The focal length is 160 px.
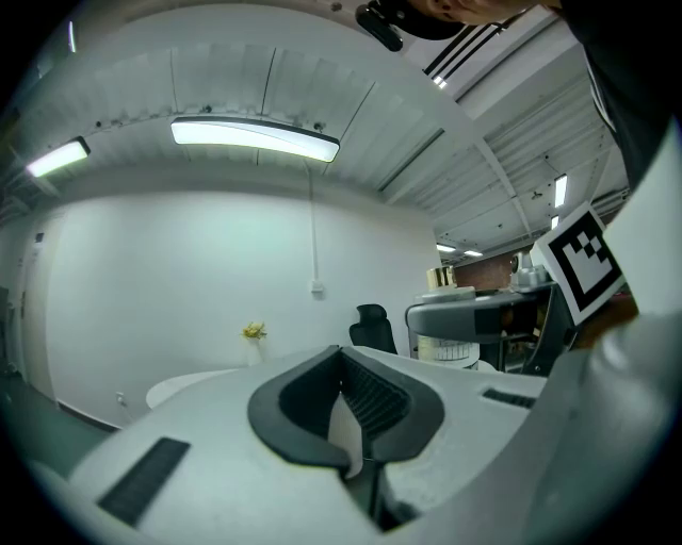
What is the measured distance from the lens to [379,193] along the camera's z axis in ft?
6.712

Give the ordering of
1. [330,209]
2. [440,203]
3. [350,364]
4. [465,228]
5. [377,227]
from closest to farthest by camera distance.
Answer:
[350,364] < [330,209] < [377,227] < [440,203] < [465,228]

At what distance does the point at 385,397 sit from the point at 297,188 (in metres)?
1.769

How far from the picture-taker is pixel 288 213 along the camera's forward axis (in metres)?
1.395

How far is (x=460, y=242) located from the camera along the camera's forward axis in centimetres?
385.3

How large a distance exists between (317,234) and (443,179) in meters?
1.895

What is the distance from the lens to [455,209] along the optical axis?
2.412 metres

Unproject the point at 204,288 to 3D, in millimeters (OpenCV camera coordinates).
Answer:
(-980, 126, 953)

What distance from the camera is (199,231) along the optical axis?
40.36 inches

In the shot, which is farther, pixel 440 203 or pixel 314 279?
pixel 440 203

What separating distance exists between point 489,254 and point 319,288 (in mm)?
5474

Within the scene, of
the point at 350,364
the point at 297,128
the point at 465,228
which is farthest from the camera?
the point at 465,228

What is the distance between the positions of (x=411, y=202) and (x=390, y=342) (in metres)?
2.087

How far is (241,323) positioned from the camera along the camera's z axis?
3.308 ft

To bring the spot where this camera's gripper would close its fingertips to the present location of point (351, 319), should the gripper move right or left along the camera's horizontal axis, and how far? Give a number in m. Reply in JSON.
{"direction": "right", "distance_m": 0.088}

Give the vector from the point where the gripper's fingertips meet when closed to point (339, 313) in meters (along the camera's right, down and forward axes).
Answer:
(-0.014, 0.304, 1.228)

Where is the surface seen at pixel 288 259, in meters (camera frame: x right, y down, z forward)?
(-0.427, -0.102, 1.283)

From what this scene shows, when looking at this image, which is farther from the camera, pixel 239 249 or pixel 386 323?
pixel 386 323

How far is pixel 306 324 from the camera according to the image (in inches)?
47.30

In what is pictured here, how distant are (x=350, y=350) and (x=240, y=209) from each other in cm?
153.8

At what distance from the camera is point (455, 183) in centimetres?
183.5

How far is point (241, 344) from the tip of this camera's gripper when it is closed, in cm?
119.7

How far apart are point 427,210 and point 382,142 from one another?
5.281 feet

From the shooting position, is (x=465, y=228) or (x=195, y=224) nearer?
(x=195, y=224)

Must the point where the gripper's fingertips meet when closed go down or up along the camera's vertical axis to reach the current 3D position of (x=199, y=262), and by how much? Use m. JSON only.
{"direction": "up", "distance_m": 0.123}

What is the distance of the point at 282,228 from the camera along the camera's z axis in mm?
1337

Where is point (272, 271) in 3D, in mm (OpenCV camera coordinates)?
(-532, 3, 1204)
